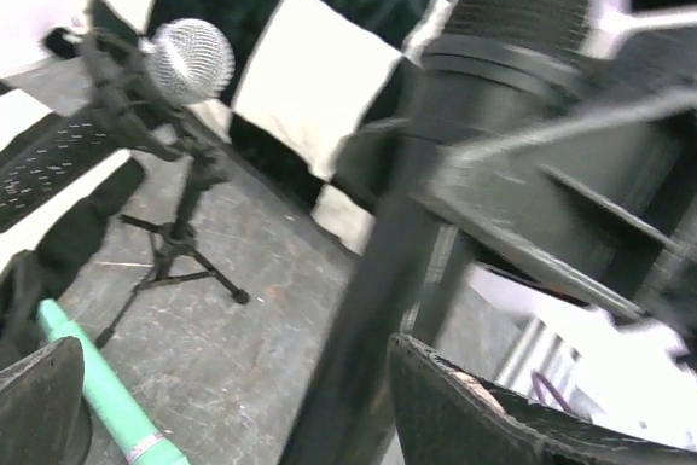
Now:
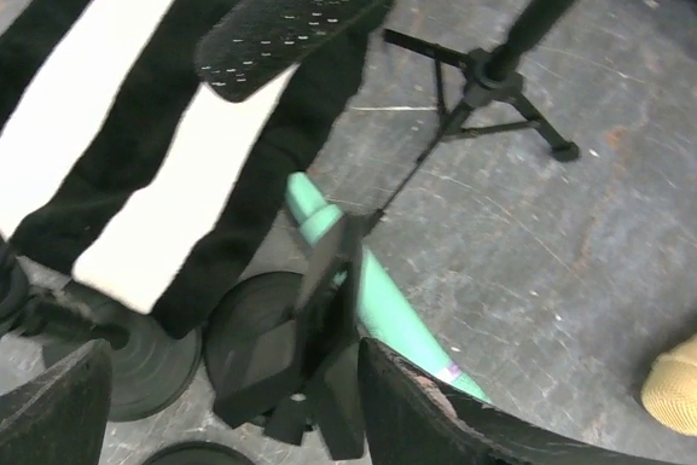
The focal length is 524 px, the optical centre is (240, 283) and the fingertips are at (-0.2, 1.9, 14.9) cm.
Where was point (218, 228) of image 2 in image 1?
out of view
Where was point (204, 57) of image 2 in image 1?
out of view
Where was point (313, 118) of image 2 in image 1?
[60, 261]
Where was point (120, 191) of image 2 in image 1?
out of view
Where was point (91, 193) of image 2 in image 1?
out of view
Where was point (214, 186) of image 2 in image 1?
out of view
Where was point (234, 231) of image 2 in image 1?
out of view
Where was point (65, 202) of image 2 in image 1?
out of view
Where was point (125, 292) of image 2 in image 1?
out of view
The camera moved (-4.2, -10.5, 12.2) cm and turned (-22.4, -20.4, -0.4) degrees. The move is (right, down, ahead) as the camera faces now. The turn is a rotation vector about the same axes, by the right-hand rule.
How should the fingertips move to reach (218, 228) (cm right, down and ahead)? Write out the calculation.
In image 1: out of view, so can't triangulate
Depth by eye ≈ 35.4 cm
Right of the camera = (x − centre x) × depth ÷ focal length = (218 − 240) × 35.4 ÷ 524 = -1.5 cm
Down from the camera = (y − centre y) × depth ÷ focal length = (228 − 283) × 35.4 ÷ 524 = -3.7 cm
From the fingertips = (right, down, depth) − fingertips = (-1.5, -3.7, 35.4) − (-0.2, 1.9, 14.9) = (-1.3, -5.6, 20.5) cm
Between the fingers? no
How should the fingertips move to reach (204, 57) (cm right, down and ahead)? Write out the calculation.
In image 1: out of view, so can't triangulate
Depth by eye ≈ 26.8 cm
Right of the camera = (x − centre x) × depth ÷ focal length = (204 − 240) × 26.8 ÷ 524 = -1.8 cm
Down from the camera = (y − centre y) × depth ÷ focal length = (57 − 283) × 26.8 ÷ 524 = -11.6 cm
From the fingertips = (right, down, depth) − fingertips = (-1.8, -11.6, 26.8) − (-0.2, 1.9, 14.9) = (-1.6, -13.5, 11.9) cm
Between the fingers? no
